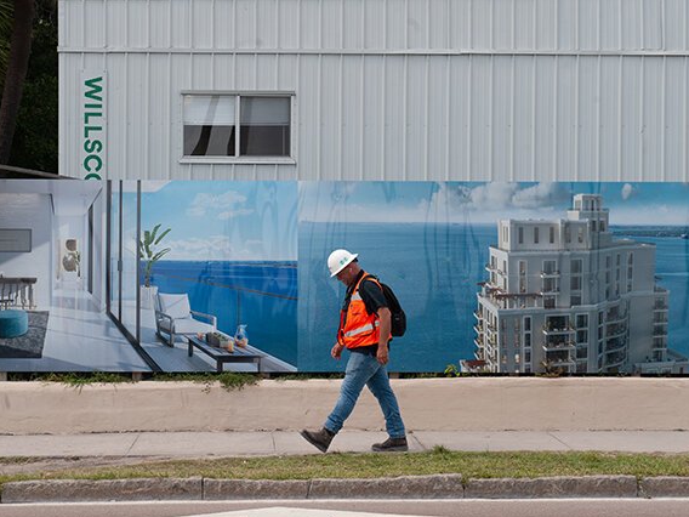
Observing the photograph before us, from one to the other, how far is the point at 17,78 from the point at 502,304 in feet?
36.8

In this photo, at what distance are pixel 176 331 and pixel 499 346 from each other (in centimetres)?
304

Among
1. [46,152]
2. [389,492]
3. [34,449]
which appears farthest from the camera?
[46,152]

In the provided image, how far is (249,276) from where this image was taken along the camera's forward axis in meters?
11.8

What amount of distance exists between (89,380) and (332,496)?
355cm

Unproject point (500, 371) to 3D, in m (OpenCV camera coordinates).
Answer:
(1.48, 1.08, 11.98)

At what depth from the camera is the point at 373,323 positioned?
1030cm

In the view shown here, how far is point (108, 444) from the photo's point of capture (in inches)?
434

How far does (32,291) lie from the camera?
11649 millimetres

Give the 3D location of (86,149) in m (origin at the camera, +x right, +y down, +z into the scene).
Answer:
(-2.89, -1.22, 14.07)

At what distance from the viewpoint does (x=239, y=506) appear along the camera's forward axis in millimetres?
8839

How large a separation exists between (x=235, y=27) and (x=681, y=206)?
533 centimetres

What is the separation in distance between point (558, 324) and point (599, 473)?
108 inches

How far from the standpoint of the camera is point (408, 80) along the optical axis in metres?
14.1

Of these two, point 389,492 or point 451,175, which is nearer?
point 389,492

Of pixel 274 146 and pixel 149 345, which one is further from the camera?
pixel 274 146

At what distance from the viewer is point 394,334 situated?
1051 cm

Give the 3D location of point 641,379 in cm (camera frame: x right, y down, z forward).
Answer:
(281, 114, 1194)

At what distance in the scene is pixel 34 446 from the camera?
11.0m

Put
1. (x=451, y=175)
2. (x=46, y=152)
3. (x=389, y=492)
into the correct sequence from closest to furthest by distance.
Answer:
(x=389, y=492) → (x=451, y=175) → (x=46, y=152)

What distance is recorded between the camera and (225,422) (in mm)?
11705

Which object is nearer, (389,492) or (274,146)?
(389,492)

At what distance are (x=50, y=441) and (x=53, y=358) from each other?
0.88m
